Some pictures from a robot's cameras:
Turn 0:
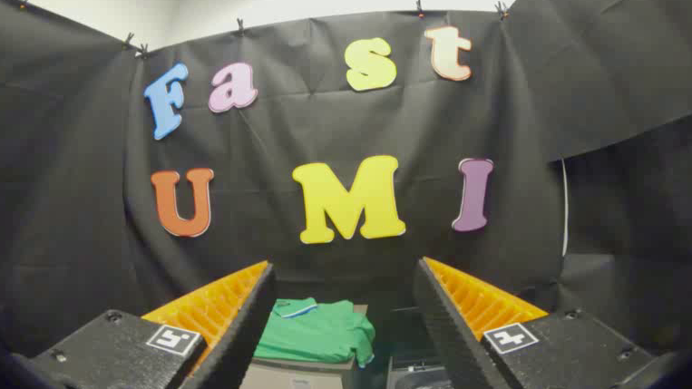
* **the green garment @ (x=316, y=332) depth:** 20.3 in
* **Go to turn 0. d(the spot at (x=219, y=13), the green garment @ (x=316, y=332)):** 93.7 in
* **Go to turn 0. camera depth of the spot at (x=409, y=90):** 37.4 in
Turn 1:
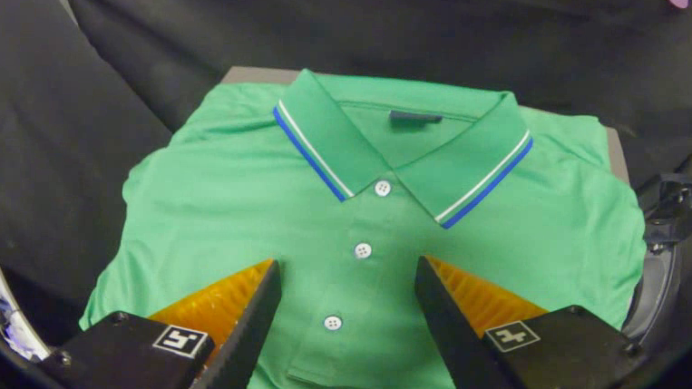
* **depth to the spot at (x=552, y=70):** 18.0 in
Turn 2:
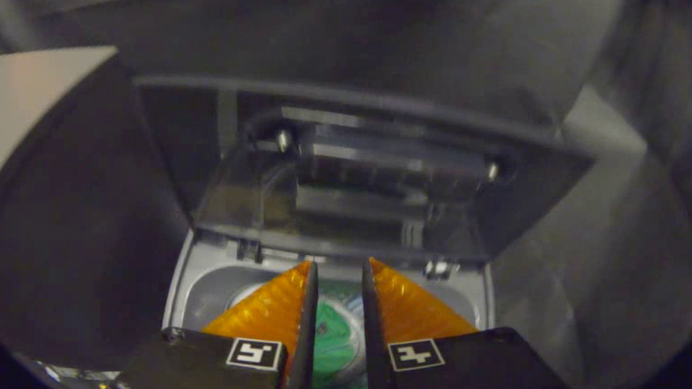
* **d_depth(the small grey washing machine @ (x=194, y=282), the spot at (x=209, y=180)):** 1.8 in
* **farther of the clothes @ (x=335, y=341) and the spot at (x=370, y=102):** the clothes @ (x=335, y=341)
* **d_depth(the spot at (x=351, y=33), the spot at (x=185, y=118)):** 10.2 in
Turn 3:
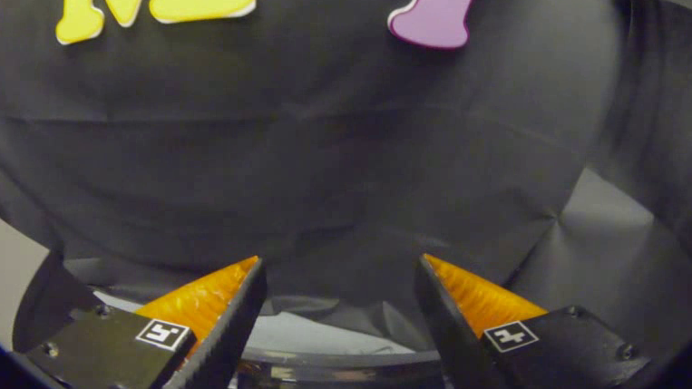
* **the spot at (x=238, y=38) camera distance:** 11.2 in
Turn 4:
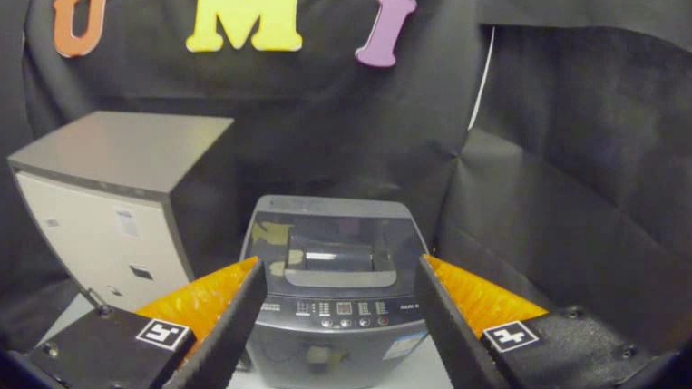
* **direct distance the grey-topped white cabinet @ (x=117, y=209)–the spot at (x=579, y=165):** 35.2 in
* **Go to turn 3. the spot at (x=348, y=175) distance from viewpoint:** 18.6 in
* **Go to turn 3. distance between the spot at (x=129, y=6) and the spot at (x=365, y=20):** 12.2 in
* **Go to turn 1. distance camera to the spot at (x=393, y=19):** 17.0 in
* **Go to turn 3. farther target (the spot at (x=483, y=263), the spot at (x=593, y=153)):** the spot at (x=483, y=263)
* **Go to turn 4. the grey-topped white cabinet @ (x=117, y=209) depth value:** 12.6 in
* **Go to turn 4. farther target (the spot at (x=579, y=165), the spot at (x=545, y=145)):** the spot at (x=545, y=145)
